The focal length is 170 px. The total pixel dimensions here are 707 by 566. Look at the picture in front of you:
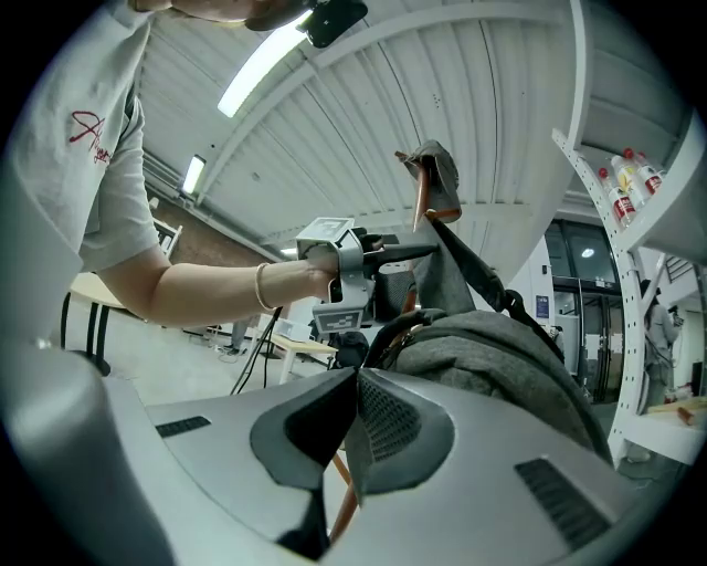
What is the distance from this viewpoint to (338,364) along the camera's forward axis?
2.888 metres

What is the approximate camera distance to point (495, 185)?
1.370 metres

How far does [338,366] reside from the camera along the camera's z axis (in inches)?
114.24

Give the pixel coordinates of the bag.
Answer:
(486, 355)

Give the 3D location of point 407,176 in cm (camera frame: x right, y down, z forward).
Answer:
(58.0, -126.5, 169.3)

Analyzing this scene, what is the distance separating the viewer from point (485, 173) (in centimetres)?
129.8

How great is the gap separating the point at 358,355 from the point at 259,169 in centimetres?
336.4

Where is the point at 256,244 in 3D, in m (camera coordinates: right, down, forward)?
(-2.670, -1.078, 3.992)

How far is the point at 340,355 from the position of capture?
282.1cm

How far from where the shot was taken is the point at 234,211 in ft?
10.160

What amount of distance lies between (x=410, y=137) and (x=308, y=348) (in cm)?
262.6

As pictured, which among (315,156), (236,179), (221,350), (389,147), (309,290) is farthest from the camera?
(221,350)

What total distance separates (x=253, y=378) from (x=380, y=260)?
9.750ft

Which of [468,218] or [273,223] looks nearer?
[468,218]

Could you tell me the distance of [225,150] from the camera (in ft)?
4.677

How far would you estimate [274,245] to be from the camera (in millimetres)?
4225

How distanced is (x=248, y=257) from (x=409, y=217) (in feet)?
13.969

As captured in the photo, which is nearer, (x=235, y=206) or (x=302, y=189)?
(x=302, y=189)
